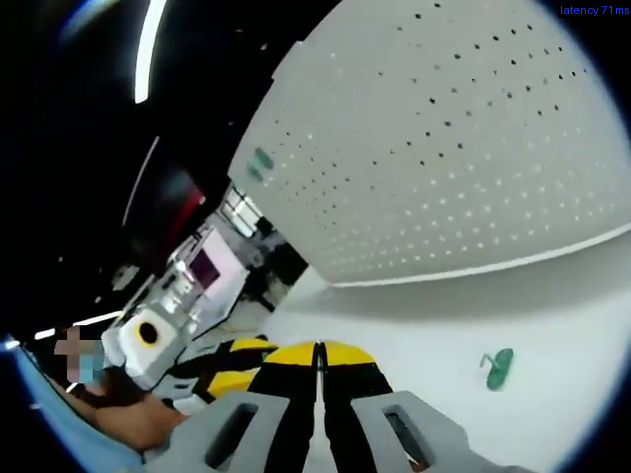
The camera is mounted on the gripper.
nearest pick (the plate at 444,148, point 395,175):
the plate at 444,148
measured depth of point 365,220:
305 millimetres
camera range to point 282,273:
2976 millimetres
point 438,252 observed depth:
264 millimetres
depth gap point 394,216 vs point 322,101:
65 millimetres
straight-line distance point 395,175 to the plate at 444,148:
70 millimetres
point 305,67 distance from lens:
177 millimetres
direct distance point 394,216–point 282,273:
2820 millimetres
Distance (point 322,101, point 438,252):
251 millimetres
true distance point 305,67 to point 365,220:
228 millimetres
